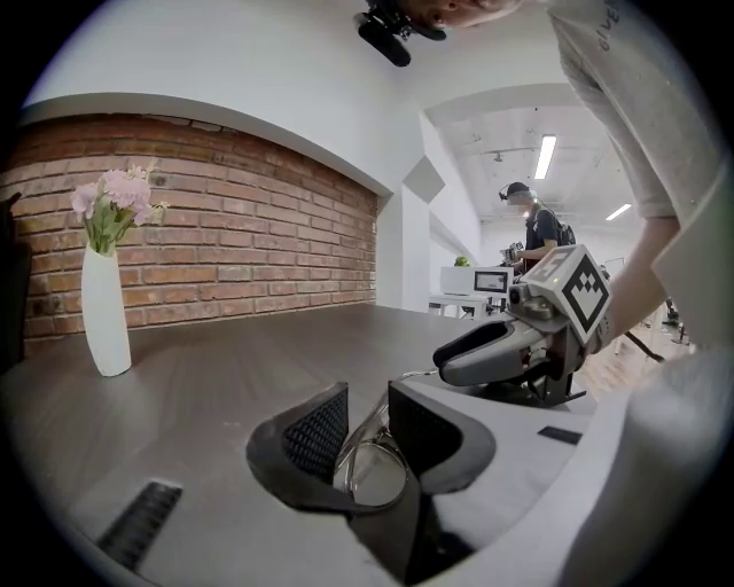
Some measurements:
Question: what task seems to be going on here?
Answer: someone is using hand-held grippers to handle a pair of glasses on a table.

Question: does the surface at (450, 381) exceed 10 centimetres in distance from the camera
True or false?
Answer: True.

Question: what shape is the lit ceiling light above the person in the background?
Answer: a long, thin rectangle

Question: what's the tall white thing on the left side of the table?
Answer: a vase with flowers

